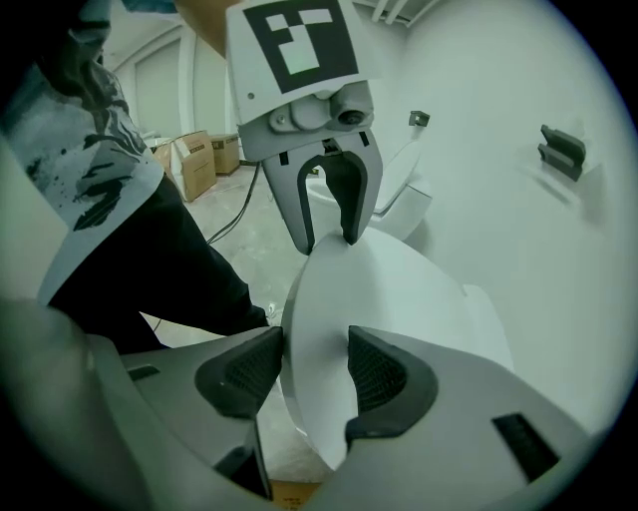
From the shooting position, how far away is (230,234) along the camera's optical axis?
41.18 inches

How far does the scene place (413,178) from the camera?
0.621 meters

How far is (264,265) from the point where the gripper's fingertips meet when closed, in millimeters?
846

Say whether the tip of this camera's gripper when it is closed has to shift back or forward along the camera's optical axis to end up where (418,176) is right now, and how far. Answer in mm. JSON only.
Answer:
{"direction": "forward", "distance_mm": 533}

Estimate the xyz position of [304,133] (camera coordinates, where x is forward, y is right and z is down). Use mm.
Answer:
(89, -9, -84)

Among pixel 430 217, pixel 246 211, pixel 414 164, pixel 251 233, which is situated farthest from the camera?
pixel 246 211

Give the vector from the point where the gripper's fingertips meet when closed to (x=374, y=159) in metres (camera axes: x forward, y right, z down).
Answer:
(0.011, 0.058, -0.138)

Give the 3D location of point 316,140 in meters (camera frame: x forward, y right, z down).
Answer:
(0.094, 0.000, -0.082)

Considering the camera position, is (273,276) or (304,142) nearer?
(304,142)

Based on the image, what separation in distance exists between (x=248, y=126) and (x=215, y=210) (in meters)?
1.489

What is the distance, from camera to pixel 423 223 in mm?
883

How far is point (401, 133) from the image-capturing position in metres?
1.194

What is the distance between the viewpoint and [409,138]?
106.1cm

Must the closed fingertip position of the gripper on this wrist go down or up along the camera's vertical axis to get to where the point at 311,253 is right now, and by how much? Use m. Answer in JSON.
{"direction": "up", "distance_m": 0.054}

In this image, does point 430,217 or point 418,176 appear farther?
point 430,217

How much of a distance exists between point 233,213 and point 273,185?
1.351 m

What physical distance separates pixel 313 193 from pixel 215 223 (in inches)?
35.29

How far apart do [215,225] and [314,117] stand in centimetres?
132.3

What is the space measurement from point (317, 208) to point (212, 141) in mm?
1837

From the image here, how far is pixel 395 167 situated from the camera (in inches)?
28.80

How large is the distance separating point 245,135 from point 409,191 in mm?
748

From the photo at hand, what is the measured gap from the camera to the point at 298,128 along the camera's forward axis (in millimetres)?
81

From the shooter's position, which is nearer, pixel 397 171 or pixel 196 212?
pixel 397 171

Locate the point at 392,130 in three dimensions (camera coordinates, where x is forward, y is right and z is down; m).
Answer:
(1.386, 0.894, -1.464)

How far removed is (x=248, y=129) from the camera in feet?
0.249

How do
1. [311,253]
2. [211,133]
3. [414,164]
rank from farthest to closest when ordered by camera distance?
[211,133] > [414,164] > [311,253]

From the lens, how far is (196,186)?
1261 mm
